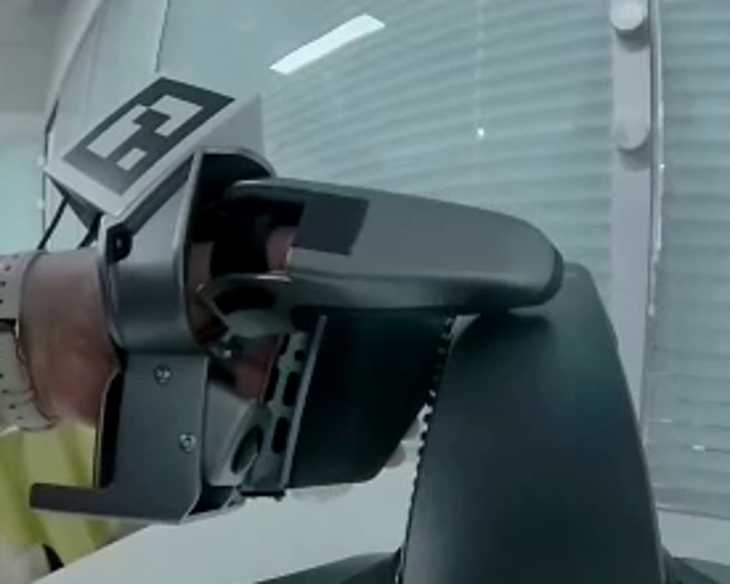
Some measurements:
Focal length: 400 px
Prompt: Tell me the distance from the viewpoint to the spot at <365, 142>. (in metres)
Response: 0.519 metres

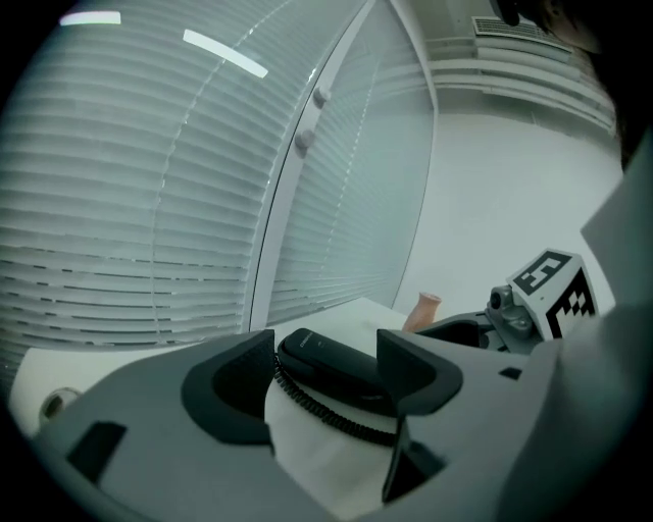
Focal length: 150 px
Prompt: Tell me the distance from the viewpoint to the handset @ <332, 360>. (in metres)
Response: 0.151 metres

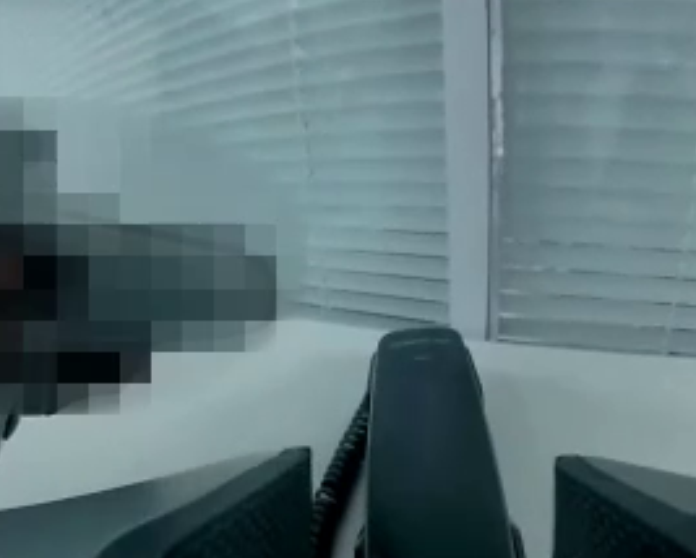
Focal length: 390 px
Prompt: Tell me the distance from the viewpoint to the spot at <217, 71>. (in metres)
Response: 0.386 metres

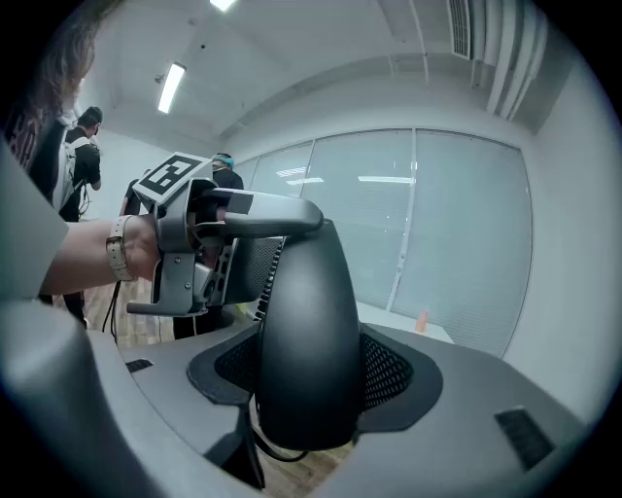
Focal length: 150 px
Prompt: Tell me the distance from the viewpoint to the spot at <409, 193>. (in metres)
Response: 0.989 metres

